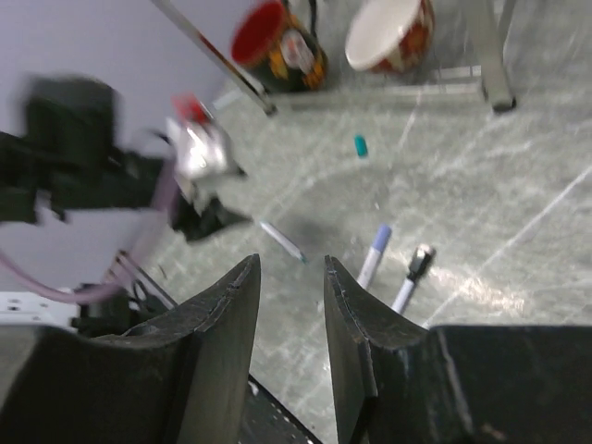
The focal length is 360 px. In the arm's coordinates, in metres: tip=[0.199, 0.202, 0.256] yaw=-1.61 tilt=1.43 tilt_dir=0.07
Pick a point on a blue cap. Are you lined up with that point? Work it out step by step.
Blue cap: pixel (383, 236)
Spot straight below the gripper: (468, 351)
Gap right in the image ~ -0.063 m
Gap up in the image ~ 0.130 m
Image right, in the arm's axes = (cos(yaw), sin(yaw)) = (cos(-1.61), sin(-1.61)) = (-0.039, -0.999)
Image up, in the arm's axes = (-sin(yaw), cos(yaw)) = (0.999, -0.039)
Move = gap right * image right + gap up * image up = -0.063 * (-0.039, -0.999) + 0.130 * (0.999, -0.039) = (0.132, 0.058) m
Goal = tip + move = (0.199, 0.202) + (0.132, 0.058) = (0.331, 0.260) m
Distance to move = sqrt(0.132**2 + 0.058**2) = 0.144 m
Lined up (within 0.02 m)? 0.144 >= 0.02, so no
